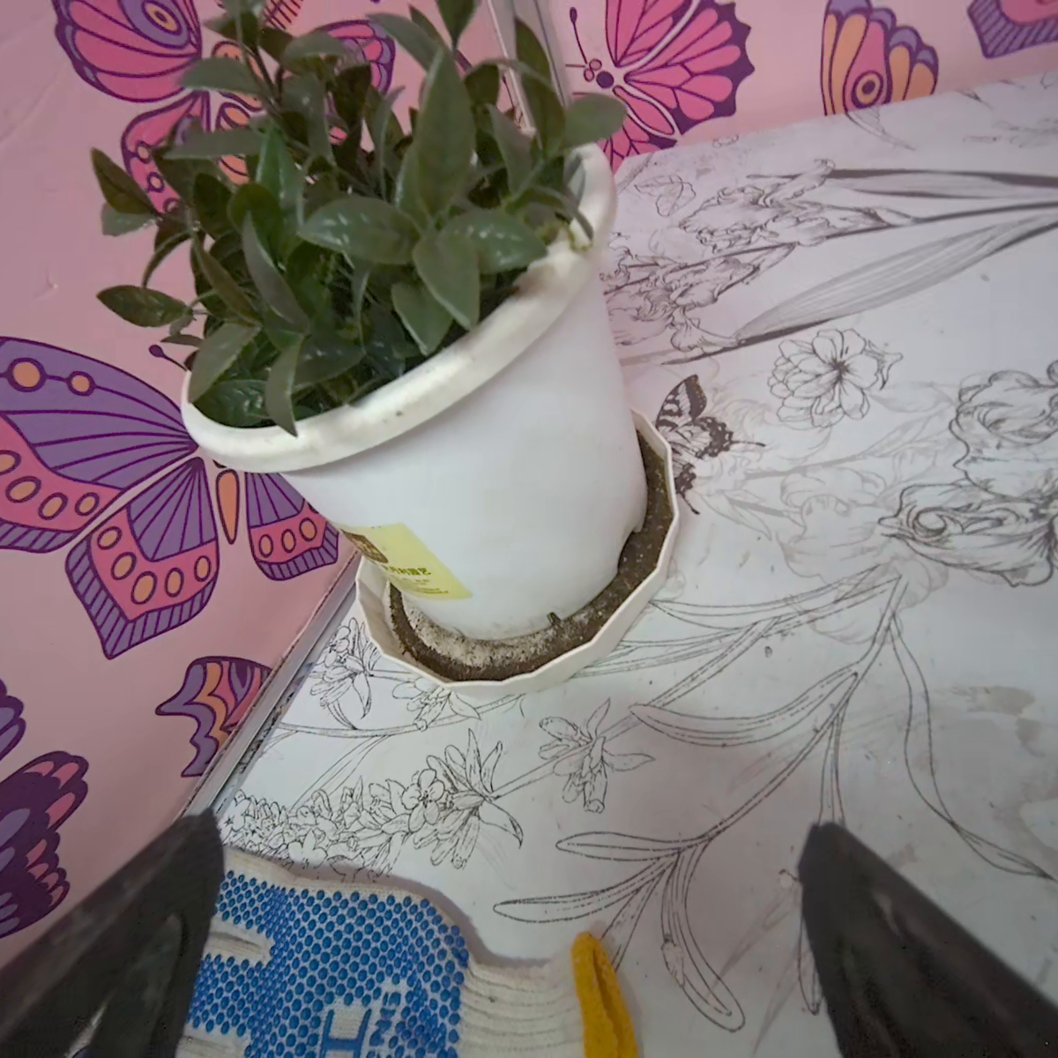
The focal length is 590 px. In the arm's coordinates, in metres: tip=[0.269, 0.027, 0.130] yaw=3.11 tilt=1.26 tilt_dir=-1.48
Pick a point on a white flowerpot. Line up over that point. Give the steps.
White flowerpot: at (479, 514)
Where the gripper would land: (656, 981)
Offset right in the image ≈ -0.024 m
Offset up in the image ≈ 0.110 m
Image right, in the arm's axes = (cos(yaw), sin(yaw)) = (cos(3.11), sin(3.11)) = (-1.000, 0.032)
Image up, in the arm's axes = (-sin(yaw), cos(yaw)) = (-0.032, -1.000)
Move = offset right * image right + offset up * image up = -0.024 * (-1.000, 0.032) + 0.110 * (-0.032, -1.000) = (0.020, -0.111) m
New position = tip + move = (0.269, 0.027) + (0.020, -0.111) = (0.289, -0.084) m
Distance to move = sqrt(0.020^2 + (-0.111)^2) = 0.113 m
Already lined up (within 0.02 m)? 0.113 >= 0.02, so no
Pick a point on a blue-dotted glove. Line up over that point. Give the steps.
Blue-dotted glove: at (332, 951)
Where the gripper would land: (656, 981)
Offset right in the image ≈ -0.113 m
Offset up in the image ≈ 0.013 m
Image right, in the arm's axes = (cos(yaw), sin(yaw)) = (cos(3.11), sin(3.11)) = (-1.000, 0.032)
Image up, in the arm's axes = (-sin(yaw), cos(yaw)) = (-0.032, -1.000)
Move = offset right * image right + offset up * image up = -0.113 * (-1.000, 0.032) + 0.013 * (-0.032, -1.000) = (0.113, -0.017) m
New position = tip + move = (0.269, 0.027) + (0.113, -0.017) = (0.382, 0.010) m
Distance to move = sqrt(0.113^2 + (-0.017)^2) = 0.114 m
Already lined up (within 0.02 m)? 0.114 >= 0.02, so no
